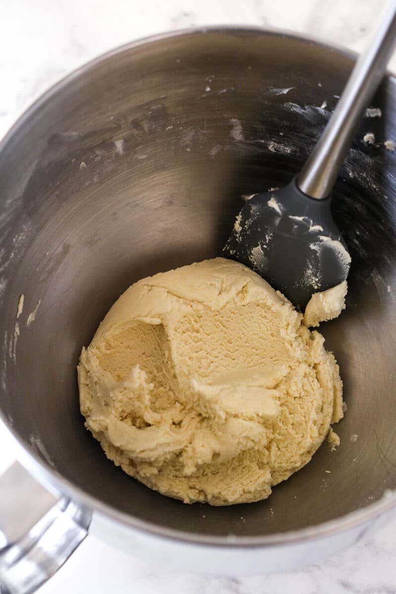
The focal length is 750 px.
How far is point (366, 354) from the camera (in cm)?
39.2
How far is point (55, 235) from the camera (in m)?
0.36
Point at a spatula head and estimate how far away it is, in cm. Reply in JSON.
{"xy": [289, 242], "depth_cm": 38.1}
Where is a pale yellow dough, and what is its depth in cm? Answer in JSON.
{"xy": [208, 385], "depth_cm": 35.7}
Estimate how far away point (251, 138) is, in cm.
38.3
